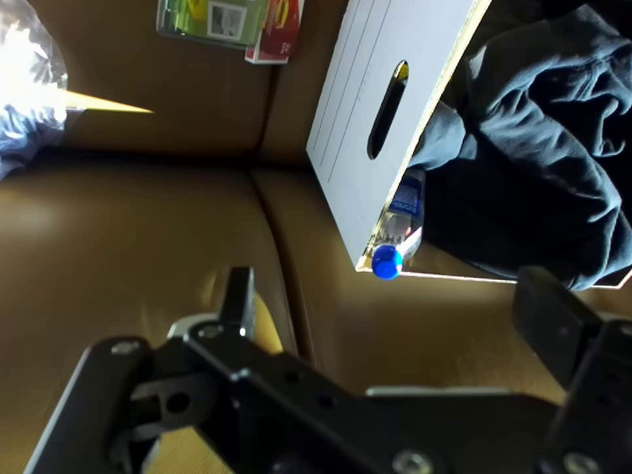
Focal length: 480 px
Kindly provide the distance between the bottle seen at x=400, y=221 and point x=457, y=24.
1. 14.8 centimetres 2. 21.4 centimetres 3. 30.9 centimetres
2
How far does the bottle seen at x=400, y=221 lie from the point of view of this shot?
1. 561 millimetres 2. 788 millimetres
1
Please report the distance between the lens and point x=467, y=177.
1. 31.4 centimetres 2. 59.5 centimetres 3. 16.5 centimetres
2
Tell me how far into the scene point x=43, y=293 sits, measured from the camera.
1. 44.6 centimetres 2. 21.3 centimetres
1
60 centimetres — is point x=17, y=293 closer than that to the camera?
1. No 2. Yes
2
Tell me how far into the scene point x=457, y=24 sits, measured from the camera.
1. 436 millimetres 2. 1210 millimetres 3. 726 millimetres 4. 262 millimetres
1
